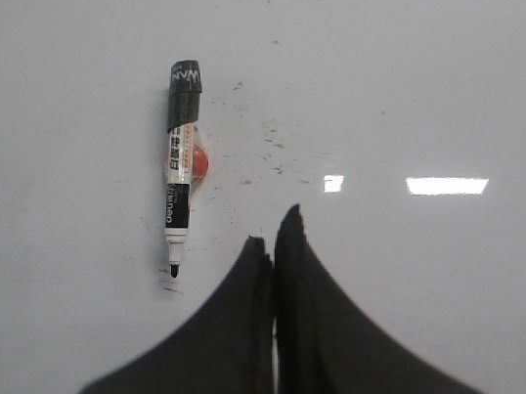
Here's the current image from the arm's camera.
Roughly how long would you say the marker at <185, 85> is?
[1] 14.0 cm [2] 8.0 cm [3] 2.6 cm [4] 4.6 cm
1
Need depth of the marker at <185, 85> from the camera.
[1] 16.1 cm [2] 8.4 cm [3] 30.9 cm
3
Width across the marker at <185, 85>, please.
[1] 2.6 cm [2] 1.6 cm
2
